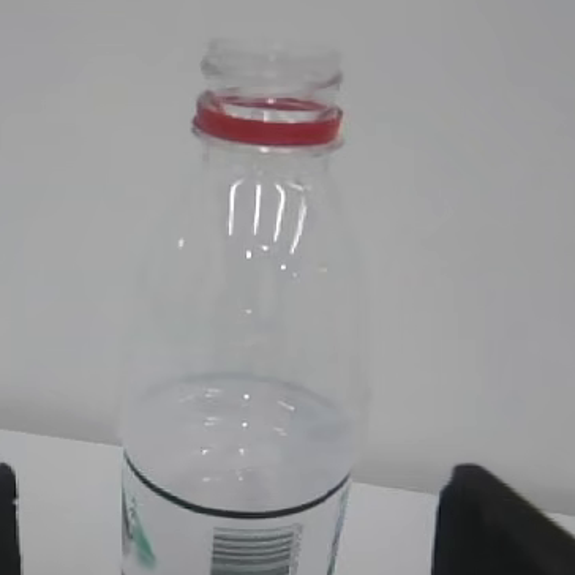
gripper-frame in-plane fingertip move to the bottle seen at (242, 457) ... right: 0.6 centimetres, down: 2.8 centimetres
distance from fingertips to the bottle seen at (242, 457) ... 6.0 centimetres
